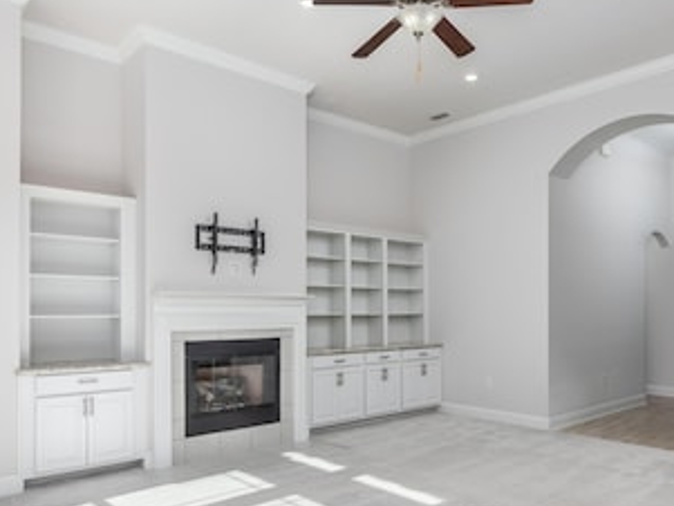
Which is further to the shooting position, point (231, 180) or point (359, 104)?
point (359, 104)

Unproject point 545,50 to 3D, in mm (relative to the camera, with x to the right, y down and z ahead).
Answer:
(1751, -1669, 5155)

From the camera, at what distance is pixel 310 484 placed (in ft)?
13.3

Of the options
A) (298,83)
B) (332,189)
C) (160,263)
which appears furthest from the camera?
(332,189)

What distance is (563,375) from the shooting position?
6.15 metres

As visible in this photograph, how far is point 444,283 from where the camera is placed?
23.1 ft

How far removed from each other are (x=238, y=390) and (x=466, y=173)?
371 centimetres

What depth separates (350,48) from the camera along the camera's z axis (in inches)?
202

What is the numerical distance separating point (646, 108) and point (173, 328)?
459 centimetres

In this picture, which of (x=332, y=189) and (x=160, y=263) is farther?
(x=332, y=189)

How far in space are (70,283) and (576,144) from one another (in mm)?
4888

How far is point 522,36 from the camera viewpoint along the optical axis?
492 cm

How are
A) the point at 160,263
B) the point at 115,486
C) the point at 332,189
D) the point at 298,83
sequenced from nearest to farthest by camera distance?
the point at 115,486 < the point at 160,263 < the point at 298,83 < the point at 332,189

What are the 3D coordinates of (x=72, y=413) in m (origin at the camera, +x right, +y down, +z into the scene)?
(-1.92, 1.18, 4.14)

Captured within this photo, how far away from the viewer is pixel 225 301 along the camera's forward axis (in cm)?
490

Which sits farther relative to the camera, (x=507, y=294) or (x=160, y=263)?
(x=507, y=294)

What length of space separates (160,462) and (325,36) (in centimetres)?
364

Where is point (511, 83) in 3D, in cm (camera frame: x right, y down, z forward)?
(169, -160, 589)

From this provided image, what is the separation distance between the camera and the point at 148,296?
4.65 metres

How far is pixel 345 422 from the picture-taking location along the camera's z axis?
598cm

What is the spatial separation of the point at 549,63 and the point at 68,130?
164 inches

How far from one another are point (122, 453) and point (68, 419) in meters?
0.49

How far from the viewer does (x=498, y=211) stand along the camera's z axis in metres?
6.59
